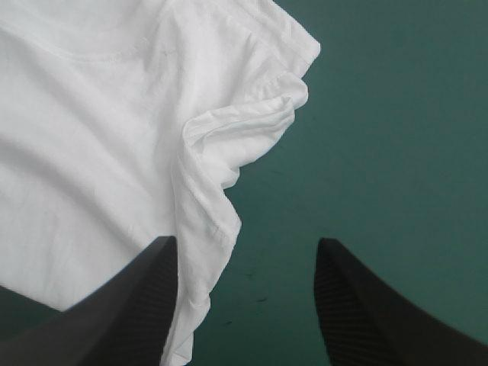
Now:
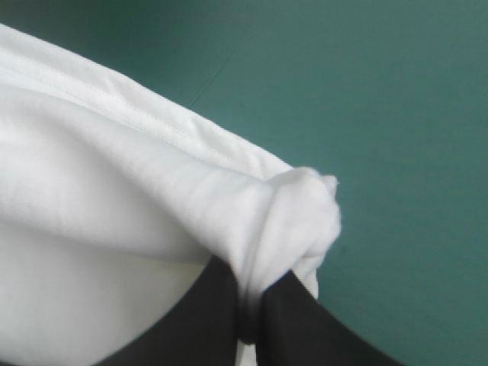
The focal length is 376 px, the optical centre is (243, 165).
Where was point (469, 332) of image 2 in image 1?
[373, 177]
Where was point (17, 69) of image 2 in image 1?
out of view
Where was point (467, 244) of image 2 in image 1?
[386, 130]
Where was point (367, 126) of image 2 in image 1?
[346, 48]
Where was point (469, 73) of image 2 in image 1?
[416, 29]
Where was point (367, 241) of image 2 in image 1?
[330, 116]
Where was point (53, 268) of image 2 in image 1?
[150, 89]
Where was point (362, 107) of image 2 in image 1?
[346, 36]
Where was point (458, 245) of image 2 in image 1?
[380, 129]
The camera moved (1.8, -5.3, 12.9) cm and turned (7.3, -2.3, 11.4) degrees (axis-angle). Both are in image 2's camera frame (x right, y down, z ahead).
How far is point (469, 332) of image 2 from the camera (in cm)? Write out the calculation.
In image 1: (373, 177)
Lens distortion: small
With the camera's turn undone = (373, 177) rotated by (-7.3, 2.3, -11.4) degrees = (396, 197)
Disparity in y = 197 - 332 = -135 px
Pixels from centre = 197 - 165 = 32 px
Depth = (focal length * move down - pixels from centre * move ahead) / disparity = (376 * (-5.3) - 32 * 12.9) / (-135) = (-1992.8 - 412.8) / (-135) = -2405.6 / (-135) = 17.8 cm
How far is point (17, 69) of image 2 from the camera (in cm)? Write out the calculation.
In image 1: out of view, so can't triangulate
Estimated depth ≈ 18.8 cm
